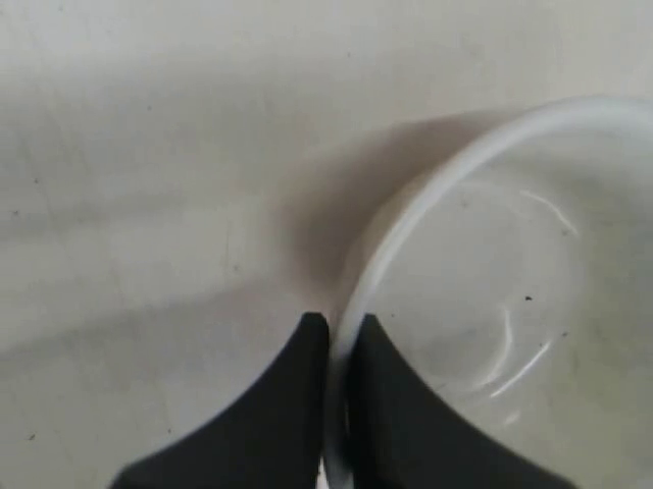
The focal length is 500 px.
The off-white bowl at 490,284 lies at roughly 6.4 inches from the camera.
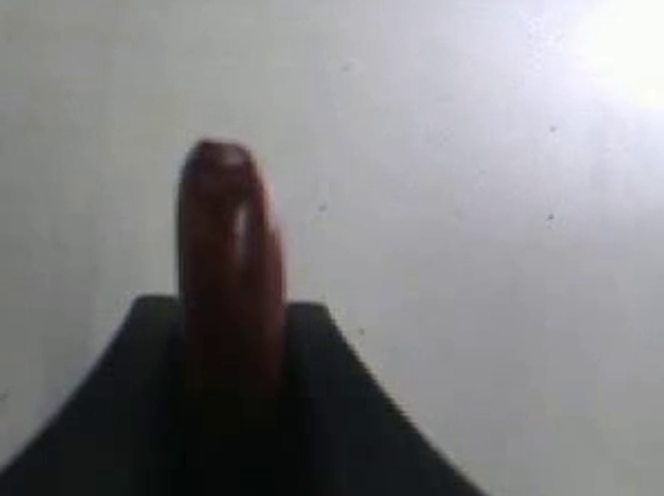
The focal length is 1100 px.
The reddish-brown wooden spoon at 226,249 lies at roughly 3.7 inches from the camera.
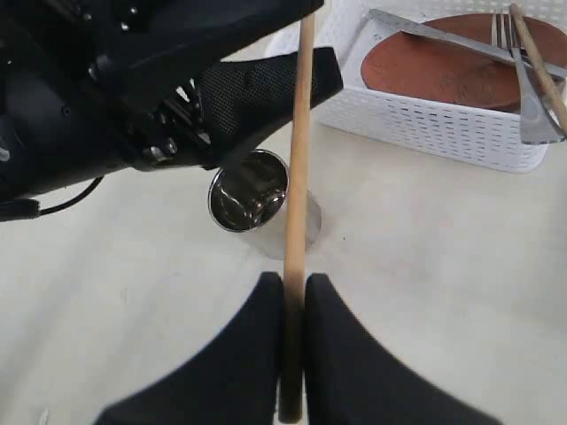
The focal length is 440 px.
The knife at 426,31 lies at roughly 14.6 inches from the camera.
